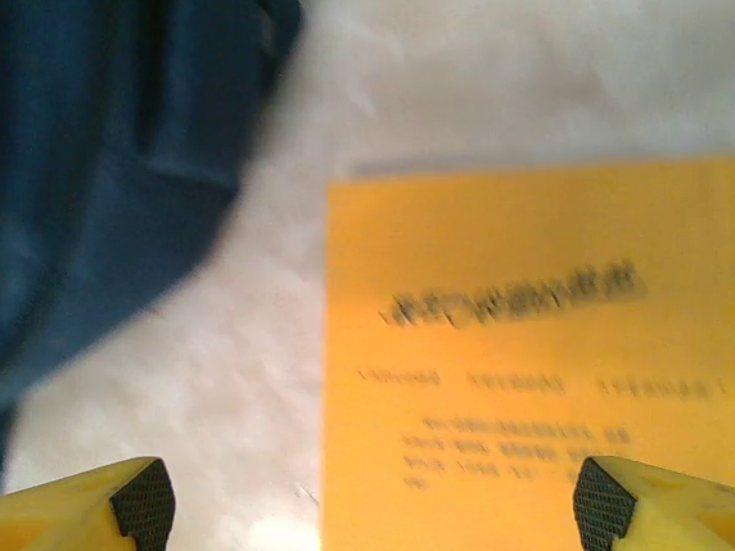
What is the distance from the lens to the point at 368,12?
0.715ft

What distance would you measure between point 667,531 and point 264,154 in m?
0.206

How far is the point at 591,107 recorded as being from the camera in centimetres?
18.4

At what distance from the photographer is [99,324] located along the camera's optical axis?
0.206 meters

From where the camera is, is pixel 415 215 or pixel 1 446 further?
pixel 1 446

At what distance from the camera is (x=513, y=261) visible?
0.569 ft

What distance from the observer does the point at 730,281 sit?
5.98 inches

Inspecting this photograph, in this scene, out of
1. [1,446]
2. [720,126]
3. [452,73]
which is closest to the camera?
[720,126]

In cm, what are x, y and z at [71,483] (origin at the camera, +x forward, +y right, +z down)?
(7.9, -4.7, 3.3)

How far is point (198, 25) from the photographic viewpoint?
0.570 ft

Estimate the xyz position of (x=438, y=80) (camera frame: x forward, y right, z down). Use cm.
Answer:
(20.4, 2.9, -7.8)

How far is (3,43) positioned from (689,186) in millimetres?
231

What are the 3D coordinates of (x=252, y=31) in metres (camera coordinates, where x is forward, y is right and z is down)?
(0.192, -0.043, -0.091)

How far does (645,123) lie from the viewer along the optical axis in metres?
0.177

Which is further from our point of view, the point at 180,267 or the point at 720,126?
the point at 180,267

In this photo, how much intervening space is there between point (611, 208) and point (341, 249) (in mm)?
96

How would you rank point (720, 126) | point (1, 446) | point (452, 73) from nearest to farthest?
point (720, 126), point (452, 73), point (1, 446)

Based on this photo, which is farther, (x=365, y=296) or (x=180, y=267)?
(x=180, y=267)

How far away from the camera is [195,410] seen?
0.231 meters

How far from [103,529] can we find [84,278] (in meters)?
0.142

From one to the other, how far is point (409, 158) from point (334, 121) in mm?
38

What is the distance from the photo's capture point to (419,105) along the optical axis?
20.6 cm

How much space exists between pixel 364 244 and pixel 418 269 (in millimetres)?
23
